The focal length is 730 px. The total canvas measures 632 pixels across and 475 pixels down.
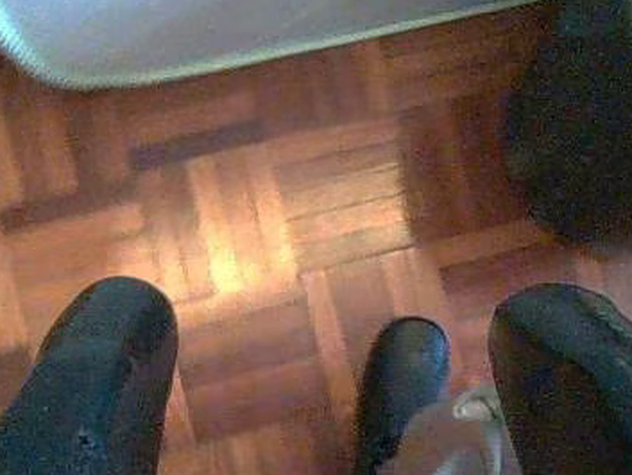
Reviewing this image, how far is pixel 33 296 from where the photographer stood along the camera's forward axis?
63.7 cm

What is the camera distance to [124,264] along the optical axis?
25.14 inches

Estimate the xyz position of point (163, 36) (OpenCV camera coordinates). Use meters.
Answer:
(-0.121, -0.158, 0.586)

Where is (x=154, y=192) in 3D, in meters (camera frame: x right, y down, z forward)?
(-0.144, -0.039, 0.652)

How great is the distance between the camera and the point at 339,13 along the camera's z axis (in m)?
0.619

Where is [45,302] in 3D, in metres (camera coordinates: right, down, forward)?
(-0.239, 0.058, 0.637)

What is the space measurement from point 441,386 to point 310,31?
0.322m

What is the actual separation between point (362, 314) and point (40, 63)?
335 mm

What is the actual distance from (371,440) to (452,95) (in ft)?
1.020

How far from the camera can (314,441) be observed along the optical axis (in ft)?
2.059

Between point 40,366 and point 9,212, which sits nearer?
point 40,366

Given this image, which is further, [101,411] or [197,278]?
[197,278]

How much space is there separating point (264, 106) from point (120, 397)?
610 mm

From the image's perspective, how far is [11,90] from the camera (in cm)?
65.8

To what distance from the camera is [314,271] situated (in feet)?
2.120

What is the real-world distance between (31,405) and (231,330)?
1.895 ft

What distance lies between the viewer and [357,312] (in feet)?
2.123

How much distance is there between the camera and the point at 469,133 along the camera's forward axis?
2.186 feet

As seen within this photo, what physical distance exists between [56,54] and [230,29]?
0.138 m

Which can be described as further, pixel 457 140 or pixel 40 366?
pixel 457 140

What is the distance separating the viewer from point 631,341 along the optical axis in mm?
81
